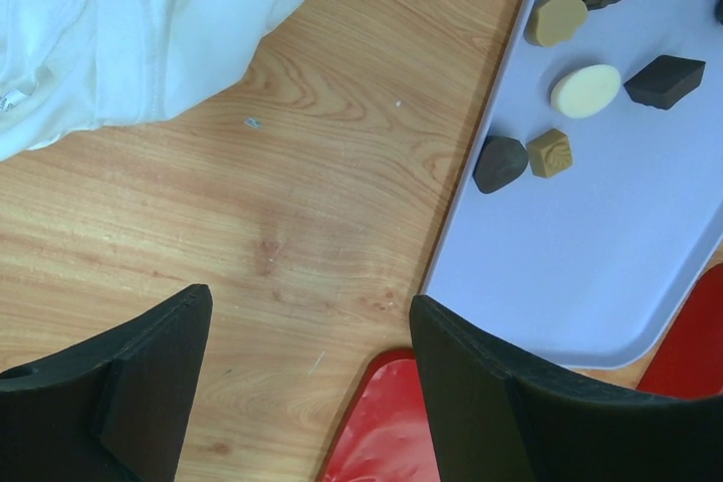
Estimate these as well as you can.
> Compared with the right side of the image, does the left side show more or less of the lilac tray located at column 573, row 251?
less
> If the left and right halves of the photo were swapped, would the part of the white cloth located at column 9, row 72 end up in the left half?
no
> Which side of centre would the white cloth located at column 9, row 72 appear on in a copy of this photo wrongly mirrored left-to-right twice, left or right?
left
